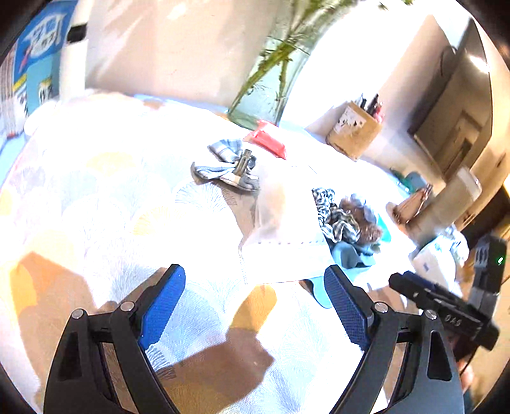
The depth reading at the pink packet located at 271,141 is twenty-five centimetres.
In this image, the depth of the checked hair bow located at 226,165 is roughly nineteen centimetres.
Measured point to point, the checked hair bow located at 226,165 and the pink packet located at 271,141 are nine centimetres apart.
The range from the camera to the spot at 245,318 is twelve centimetres.
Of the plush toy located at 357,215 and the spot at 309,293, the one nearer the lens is the spot at 309,293.
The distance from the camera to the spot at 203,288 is twelve centimetres.
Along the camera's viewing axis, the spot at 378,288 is eighteen centimetres out.
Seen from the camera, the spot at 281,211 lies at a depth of fifteen centimetres.
